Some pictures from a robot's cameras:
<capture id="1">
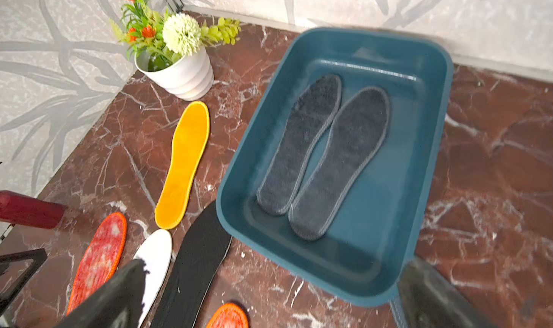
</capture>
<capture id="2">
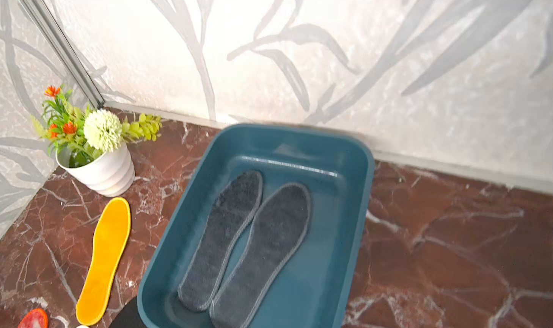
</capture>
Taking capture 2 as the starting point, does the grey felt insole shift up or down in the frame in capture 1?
Up.
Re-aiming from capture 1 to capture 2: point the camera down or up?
Up.
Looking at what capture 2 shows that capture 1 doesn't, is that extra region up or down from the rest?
Up.
